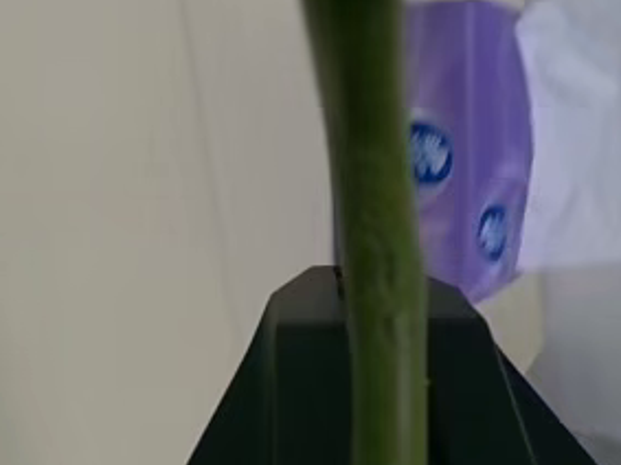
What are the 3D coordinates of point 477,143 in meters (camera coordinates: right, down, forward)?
(0.065, -0.035, 0.343)

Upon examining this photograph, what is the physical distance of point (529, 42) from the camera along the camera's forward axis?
36.6 centimetres

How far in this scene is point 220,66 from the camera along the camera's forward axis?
0.928 feet

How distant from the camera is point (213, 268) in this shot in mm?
288

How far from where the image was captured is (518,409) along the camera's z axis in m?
0.070

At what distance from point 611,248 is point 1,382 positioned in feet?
0.898

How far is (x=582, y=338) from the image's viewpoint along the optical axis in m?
0.682

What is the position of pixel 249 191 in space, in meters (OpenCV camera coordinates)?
(-0.021, -0.014, 0.306)

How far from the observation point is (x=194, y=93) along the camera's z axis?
270 millimetres

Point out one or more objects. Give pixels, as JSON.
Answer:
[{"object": "wire", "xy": [345, 16]}]

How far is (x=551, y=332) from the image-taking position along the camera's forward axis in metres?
0.690

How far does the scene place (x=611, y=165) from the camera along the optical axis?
380 mm

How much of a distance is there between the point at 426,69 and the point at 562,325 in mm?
400

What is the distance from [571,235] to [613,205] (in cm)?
2.2

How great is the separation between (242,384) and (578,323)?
0.646 metres
